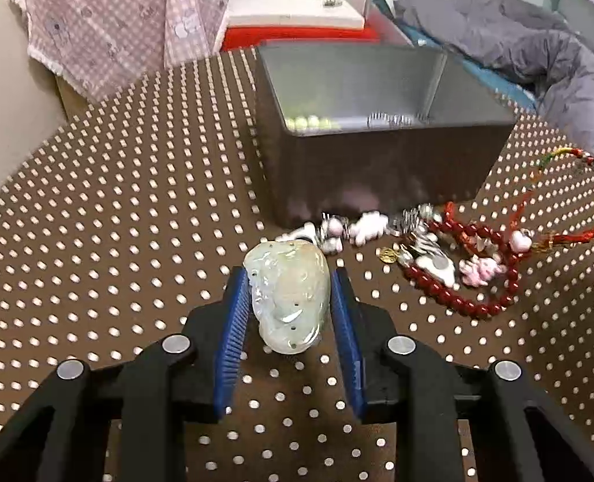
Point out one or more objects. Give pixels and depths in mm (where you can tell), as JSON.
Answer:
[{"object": "pink checked cloth", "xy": [120, 2], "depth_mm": 664}, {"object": "pale green carved jade pendant", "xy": [288, 301], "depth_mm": 119}, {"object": "grey metal bin", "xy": [380, 134], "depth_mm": 155}, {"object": "pale bead bracelet", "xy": [308, 120]}, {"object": "small gold coin charm", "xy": [389, 255], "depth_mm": 193}, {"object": "dark red bead bracelet", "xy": [461, 301]}]

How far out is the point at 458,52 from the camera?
39.67 inches

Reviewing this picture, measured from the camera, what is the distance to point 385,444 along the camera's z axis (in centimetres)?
13.4

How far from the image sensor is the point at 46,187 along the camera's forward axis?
195 mm

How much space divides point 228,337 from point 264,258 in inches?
1.70

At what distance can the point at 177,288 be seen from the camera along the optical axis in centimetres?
17.0

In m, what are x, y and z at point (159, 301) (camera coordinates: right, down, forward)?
(-0.067, 0.032, 0.167)

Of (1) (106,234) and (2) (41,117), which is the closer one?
(1) (106,234)

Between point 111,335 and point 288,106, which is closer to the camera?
point 111,335

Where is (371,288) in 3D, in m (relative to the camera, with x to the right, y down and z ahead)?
(0.038, 0.025, 0.181)

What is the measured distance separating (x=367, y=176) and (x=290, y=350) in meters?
0.098

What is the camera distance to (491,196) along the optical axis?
8.96 inches

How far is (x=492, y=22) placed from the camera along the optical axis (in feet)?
3.317

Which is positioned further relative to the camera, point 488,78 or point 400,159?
point 488,78

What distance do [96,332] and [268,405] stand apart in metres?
0.088

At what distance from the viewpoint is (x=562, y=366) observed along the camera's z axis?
154 mm

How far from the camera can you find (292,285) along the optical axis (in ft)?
0.393

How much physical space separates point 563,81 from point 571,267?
0.927 meters
